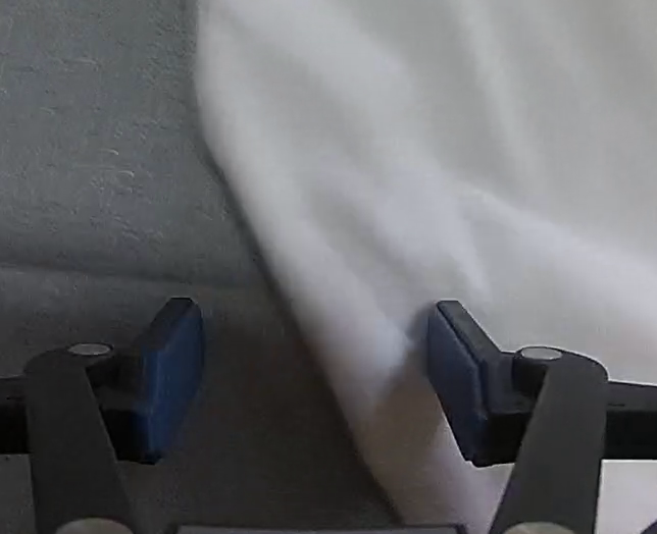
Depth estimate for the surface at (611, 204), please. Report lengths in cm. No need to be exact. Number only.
18
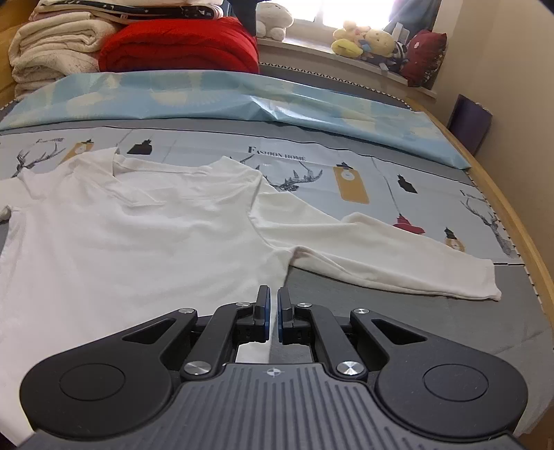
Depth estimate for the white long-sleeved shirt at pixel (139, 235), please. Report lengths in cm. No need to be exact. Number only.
33
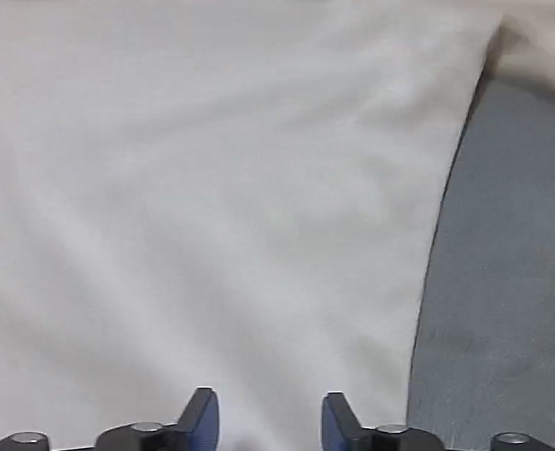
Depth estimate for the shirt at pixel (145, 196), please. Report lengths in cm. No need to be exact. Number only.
26
